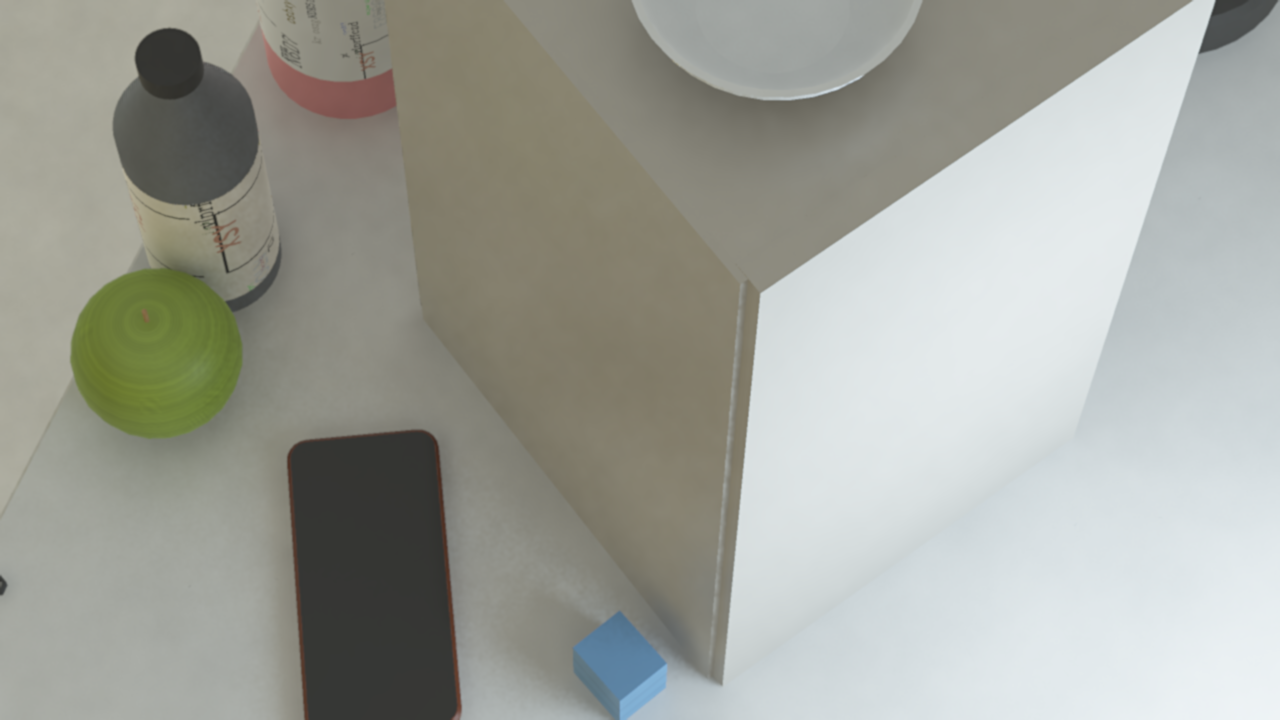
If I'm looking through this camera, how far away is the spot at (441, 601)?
Roughly 5.3 feet.
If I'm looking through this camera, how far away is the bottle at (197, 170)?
Roughly 5.1 feet.
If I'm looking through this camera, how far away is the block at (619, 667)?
Roughly 5.2 feet.
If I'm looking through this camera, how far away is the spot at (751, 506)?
Roughly 4.6 feet.
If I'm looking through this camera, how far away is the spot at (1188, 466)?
Roughly 5.5 feet.
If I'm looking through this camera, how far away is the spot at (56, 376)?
Roughly 7.7 feet.
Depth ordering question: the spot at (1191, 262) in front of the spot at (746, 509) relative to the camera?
No.
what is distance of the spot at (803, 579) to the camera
Roughly 5.1 feet.
